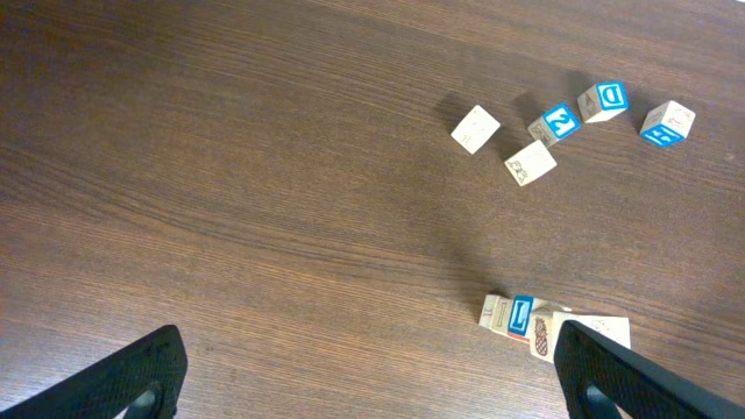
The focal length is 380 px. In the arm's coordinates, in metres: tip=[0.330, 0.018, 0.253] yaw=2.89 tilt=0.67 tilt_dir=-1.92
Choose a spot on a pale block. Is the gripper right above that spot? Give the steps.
Pale block: at (480, 126)
Spot straight below the gripper: (348, 305)
Gap right in the picture: about 0.123 m
Gap up in the picture: about 0.170 m
Picture right, in the arm's axes = (cos(yaw), sin(yaw)) = (cos(2.89), sin(2.89)) = (-0.969, 0.249)
Picture up, in the arm's axes = (-sin(yaw), cos(yaw)) = (-0.249, -0.969)
Move = gap right * picture right + gap up * picture up = 0.123 * (-0.969, 0.249) + 0.170 * (-0.249, -0.969) = (-0.162, -0.134) m
Target = tip + move = (0.330, 0.018) + (-0.162, -0.134) = (0.168, -0.116) m
Distance to move = sqrt((-0.162)^2 + (-0.134)^2) = 0.210 m
Lined up (within 0.02 m)? 0.210 >= 0.02, so no
